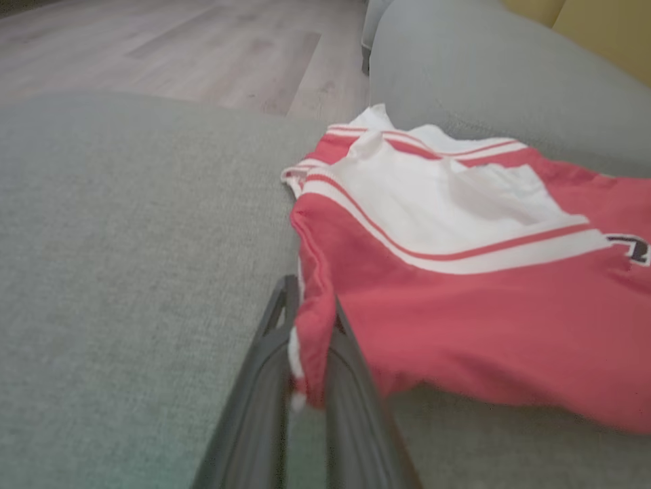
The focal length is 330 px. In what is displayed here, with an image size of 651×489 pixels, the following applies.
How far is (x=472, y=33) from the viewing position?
71.6 cm

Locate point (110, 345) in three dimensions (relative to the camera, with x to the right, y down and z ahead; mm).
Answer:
(-77, 36, 110)

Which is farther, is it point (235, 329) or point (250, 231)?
point (250, 231)

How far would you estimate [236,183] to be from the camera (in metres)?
0.19

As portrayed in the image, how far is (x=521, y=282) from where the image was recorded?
0.462 ft

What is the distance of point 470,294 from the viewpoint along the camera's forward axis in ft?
0.43

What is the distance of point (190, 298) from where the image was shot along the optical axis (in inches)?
5.07

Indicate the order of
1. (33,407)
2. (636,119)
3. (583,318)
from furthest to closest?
1. (636,119)
2. (583,318)
3. (33,407)

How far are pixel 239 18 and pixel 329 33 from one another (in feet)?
1.77

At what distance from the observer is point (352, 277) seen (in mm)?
126

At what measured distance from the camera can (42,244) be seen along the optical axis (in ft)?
0.45

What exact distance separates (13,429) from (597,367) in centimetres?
18.6

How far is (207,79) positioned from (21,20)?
3.659ft

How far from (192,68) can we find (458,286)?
4.878 ft

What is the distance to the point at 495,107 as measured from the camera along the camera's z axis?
463mm

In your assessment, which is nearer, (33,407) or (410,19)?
(33,407)

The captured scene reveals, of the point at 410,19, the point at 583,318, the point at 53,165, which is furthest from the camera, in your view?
the point at 410,19

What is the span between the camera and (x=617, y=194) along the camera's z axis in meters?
0.25

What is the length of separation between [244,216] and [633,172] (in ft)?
1.75

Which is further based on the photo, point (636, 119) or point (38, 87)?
point (38, 87)

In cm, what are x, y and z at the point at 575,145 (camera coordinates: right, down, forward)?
(32.4, -12.9, 44.8)

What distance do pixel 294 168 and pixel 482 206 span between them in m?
0.10

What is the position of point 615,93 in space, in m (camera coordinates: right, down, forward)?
(0.473, -0.246, 0.560)
